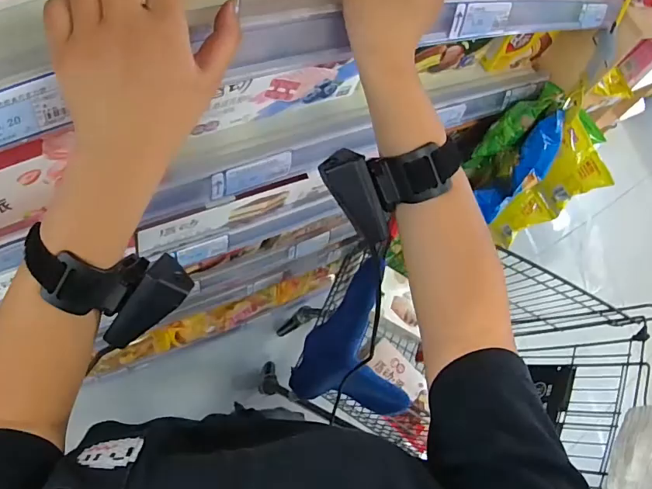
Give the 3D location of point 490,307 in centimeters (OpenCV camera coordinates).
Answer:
(12.8, 4.7, 35.0)

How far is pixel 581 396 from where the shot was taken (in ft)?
3.077

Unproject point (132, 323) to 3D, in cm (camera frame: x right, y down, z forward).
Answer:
(-12.1, 5.2, 28.5)

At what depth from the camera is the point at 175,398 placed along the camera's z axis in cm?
124.8

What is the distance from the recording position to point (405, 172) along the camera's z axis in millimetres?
331

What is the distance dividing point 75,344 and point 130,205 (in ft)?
0.328

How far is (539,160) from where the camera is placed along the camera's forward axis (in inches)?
26.61

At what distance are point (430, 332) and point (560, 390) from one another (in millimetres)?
840

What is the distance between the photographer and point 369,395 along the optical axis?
72.7 cm

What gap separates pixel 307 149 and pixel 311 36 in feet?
0.435

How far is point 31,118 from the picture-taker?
0.769 ft

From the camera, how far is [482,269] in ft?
1.161

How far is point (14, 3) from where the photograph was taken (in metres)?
0.240

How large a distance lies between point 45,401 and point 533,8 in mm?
580

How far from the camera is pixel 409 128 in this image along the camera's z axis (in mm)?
327

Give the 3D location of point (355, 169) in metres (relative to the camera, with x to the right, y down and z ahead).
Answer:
(0.022, -0.053, 0.342)
